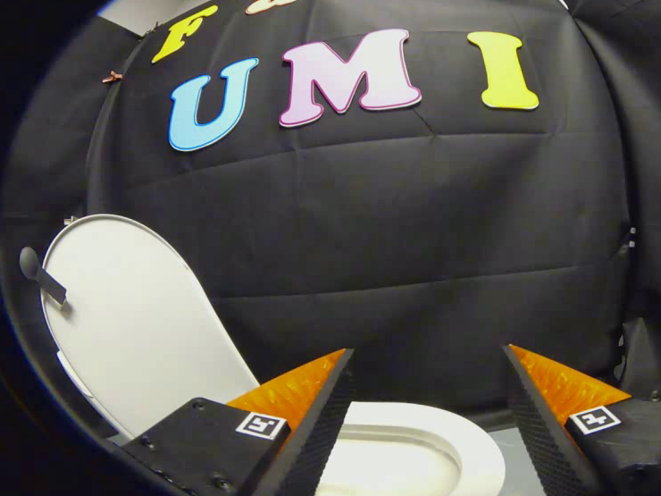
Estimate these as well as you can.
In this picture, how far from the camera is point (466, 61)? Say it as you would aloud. Fifty-six centimetres
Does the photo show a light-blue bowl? No
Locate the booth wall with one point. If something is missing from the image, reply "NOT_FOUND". (404, 262)
